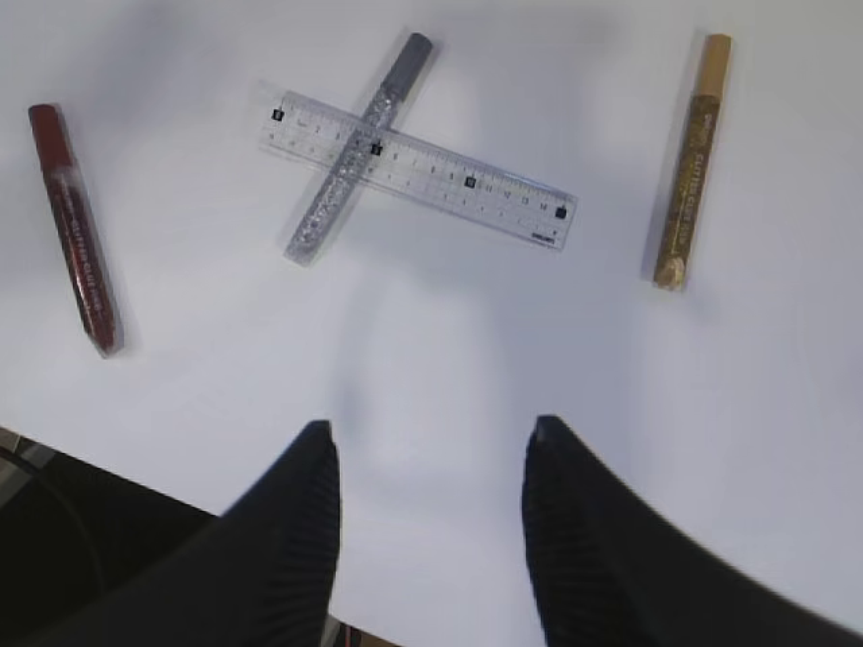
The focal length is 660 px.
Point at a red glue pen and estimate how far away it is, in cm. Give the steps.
Pixel: (76, 228)
Opposite edges: (41, 104), (111, 354)
Span in pixels = √((111 - 41)² + (354 - 104)²) = 260 px
Physical span ≈ 13.1 cm
Depth = focal length × physical span / span in pixels = 660 × 13.1 / 260 = 33.3 cm
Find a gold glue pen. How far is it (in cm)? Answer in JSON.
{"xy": [692, 159], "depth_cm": 33.4}
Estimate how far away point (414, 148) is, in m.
0.34
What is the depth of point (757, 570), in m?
0.34
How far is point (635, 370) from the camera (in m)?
0.34
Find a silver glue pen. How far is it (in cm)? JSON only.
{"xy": [358, 147], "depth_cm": 33.9}
